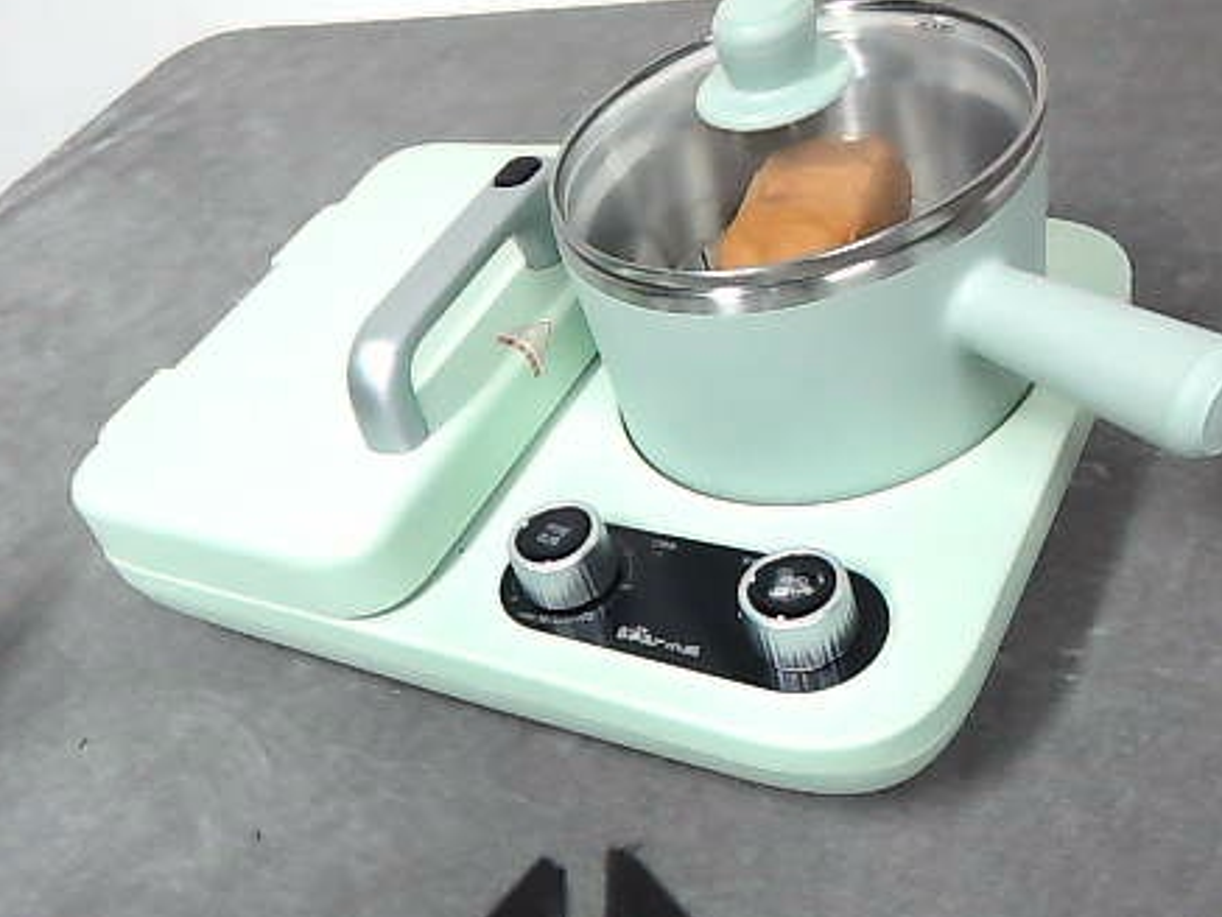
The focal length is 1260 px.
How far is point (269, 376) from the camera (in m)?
0.502
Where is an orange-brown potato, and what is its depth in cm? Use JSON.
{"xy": [820, 194], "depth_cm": 38.5}
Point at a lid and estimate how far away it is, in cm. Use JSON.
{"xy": [943, 82], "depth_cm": 39.9}
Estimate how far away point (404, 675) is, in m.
0.450
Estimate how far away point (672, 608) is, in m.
0.402
